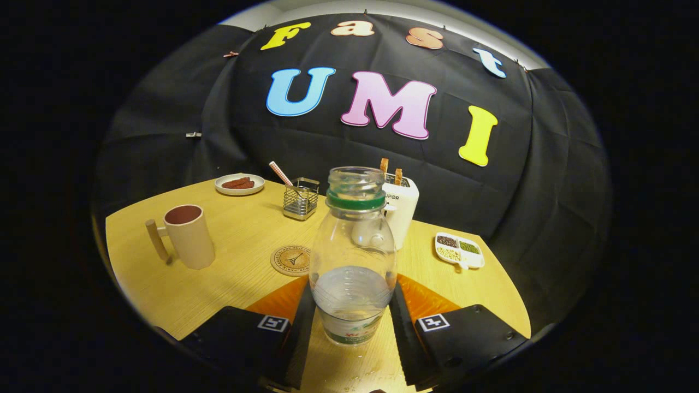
How far is the table @ x=240, y=273 from where the picture was taken? Give it in mm. Digits only. -> 219
How much distance lies between point x=483, y=117 and the table @ x=240, y=273, point to point? Give it in mm. Digits only. -> 949
Check which of point x=227, y=142 and point x=483, y=117 is farther from the camera. -> point x=227, y=142
What's the z-distance of point x=410, y=309 from the camera? Give it in mm. Digits only. -> 85
Hey, which is nearer the camera, point x=427, y=267 or point x=323, y=266? -> point x=323, y=266
Please compare point x=338, y=334 and point x=201, y=206 and say which is nearer to the camera. -> point x=338, y=334
What's the distance between point x=323, y=266 and point x=338, y=334? Give it in mm. Digits only. -> 77
